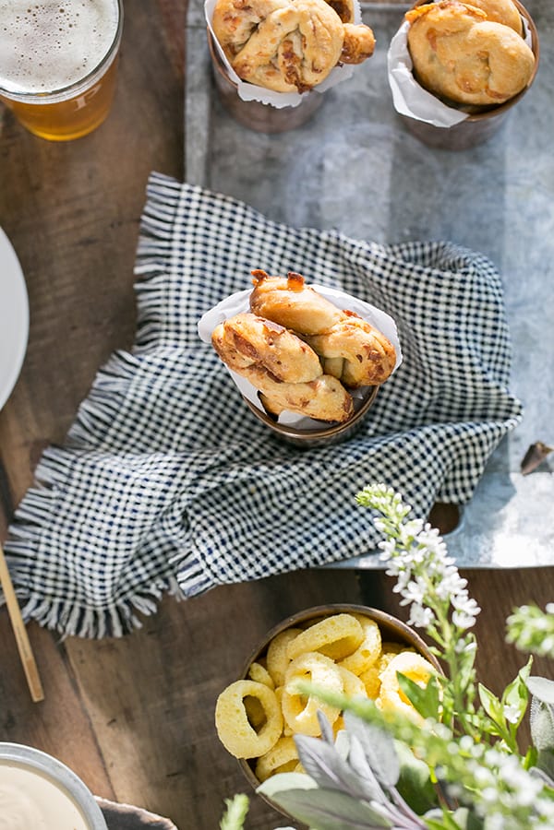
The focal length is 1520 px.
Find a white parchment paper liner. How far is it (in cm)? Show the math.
Position in the image: (331, 295)
Endpoints: (205, 341), (397, 337)
Span in the image = sqrt((397 - 205)**2 + (341 - 337)**2) = 192 px
Physical span ~ 9.5 cm
Distance = focal length * physical span / span in the image = 1520 * 9.5 / 192 = 75.2 cm
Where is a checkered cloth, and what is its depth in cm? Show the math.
Position in the image: (217, 458)
Endpoints: (14, 569), (494, 274)
Span in the image = sqrt((494 - 14)**2 + (569 - 274)**2) = 563 px
Physical span ~ 29.5 cm
Distance = focal length * physical span / span in the image = 1520 * 29.5 / 563 = 79.6 cm
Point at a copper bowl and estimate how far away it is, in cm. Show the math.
Position in the image: (319, 612)
Endpoints: (238, 760), (386, 612)
Span in the image = sqrt((386 - 238)**2 + (760 - 612)**2) = 209 px
Physical span ~ 10.3 cm
Distance = focal length * physical span / span in the image = 1520 * 10.3 / 209 = 74.9 cm
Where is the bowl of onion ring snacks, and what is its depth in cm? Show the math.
Position in the image: (324, 665)
Endpoints: (219, 737), (407, 626)
Span in the image = sqrt((407 - 219)**2 + (737 - 626)**2) = 218 px
Physical span ~ 10.6 cm
Distance = focal length * physical span / span in the image = 1520 * 10.6 / 218 = 73.9 cm
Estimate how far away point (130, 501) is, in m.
0.780
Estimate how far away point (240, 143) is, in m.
0.822
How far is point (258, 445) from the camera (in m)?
0.799
